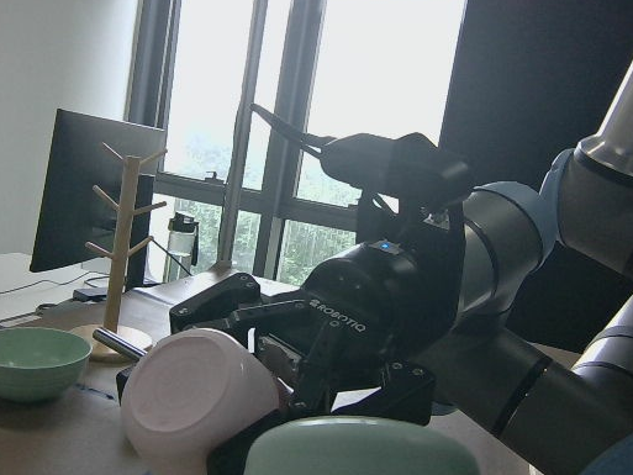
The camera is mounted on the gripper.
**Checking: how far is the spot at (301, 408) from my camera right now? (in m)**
Somewhere near 0.245 m.

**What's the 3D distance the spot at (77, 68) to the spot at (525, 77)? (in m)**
I'd say 1.978 m.

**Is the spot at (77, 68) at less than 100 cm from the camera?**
no

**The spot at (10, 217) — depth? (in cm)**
Estimated at 245.0 cm.

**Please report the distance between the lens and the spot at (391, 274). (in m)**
Somewhere near 0.312 m.

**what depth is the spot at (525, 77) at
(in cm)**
The depth is 225.3 cm.

